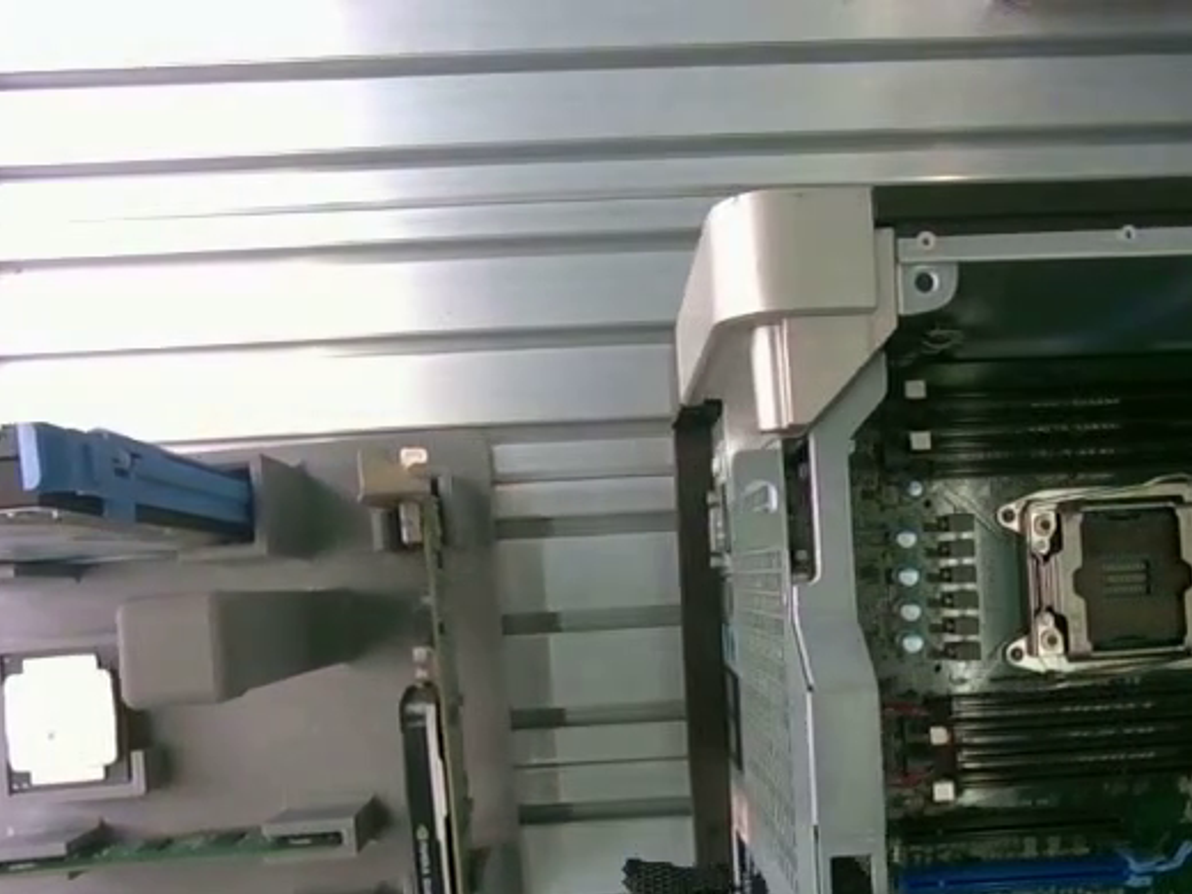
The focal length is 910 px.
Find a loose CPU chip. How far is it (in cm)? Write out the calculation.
Location: (60, 720)
Edges: (56, 655), (66, 783)
Span in pixels = sqrt((66 - 56)^2 + (783 - 655)^2) = 128 px
True span ≈ 5.1 cm
Depth = focal length * true span / span in pixels = 910 * 5.1 / 128 = 36.3 cm
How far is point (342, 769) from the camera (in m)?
0.366
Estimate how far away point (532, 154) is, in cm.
38.2
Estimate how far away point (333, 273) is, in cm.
37.9
